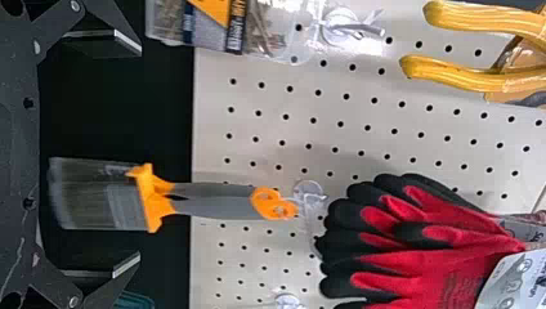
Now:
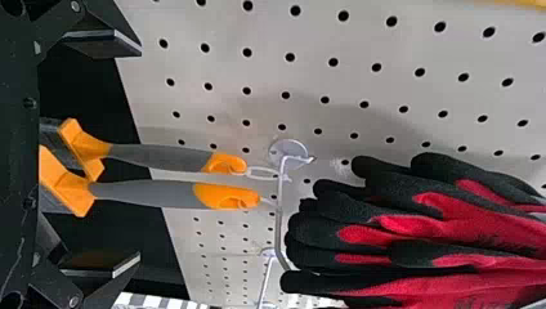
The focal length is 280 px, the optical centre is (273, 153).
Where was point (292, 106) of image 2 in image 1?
[313, 154]
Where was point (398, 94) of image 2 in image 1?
[382, 146]
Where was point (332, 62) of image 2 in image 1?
[340, 124]
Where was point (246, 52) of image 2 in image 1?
[285, 116]
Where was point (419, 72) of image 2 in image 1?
[394, 131]
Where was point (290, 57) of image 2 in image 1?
[313, 120]
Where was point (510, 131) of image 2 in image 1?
[458, 173]
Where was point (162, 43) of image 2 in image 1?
[230, 109]
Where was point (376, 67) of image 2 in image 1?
[367, 128]
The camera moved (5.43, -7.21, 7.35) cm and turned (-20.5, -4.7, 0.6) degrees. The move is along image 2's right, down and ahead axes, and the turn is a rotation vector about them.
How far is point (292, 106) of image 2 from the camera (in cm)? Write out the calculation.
In image 1: (313, 154)
Lens distortion: small
With the camera's turn undone = (313, 154) rotated by (20.5, 4.7, -0.6) degrees = (340, 48)
Shift in y = 48 - 106 = -58 px
Pixels from centre = 48 - 153 = -105 px
Depth = (focal length * move down - pixels from centre * move ahead) / shift = (280 * (-7.21) - (-105) * 7.35) / (-58) = (-2018.8 - (-771.75)) / (-58) = -1247.05 / (-58) = 21.5 cm
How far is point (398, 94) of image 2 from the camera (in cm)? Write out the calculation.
In image 1: (382, 146)
Lens distortion: small
With the camera's turn undone = (382, 146) rotated by (20.5, 4.7, -0.6) degrees = (419, 36)
Shift in y = 36 - 94 = -58 px
Pixels from centre = 36 - 153 = -117 px
Depth = (focal length * move down - pixels from centre * move ahead) / shift = (280 * (-7.21) - (-117) * 7.35) / (-58) = (-2018.8 - (-859.95)) / (-58) = -1158.85 / (-58) = 20.0 cm
